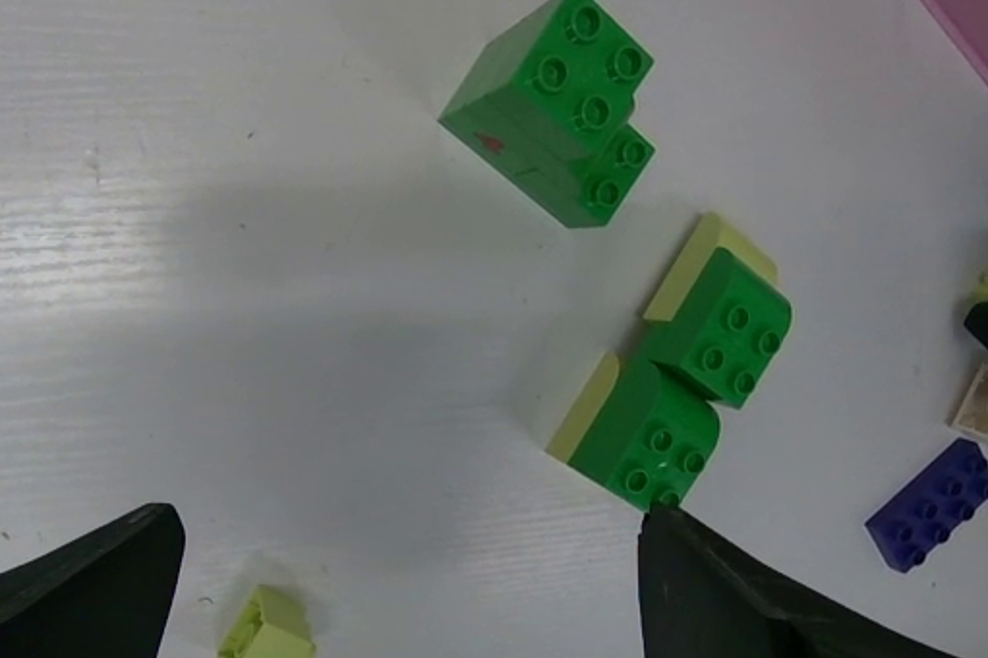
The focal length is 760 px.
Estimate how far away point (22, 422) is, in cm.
25.0
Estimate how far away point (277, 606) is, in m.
0.28
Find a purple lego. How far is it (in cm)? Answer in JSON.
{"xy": [946, 492], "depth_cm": 35.1}
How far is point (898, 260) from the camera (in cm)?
32.8
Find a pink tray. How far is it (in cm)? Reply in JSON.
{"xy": [981, 6], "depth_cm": 29.1}
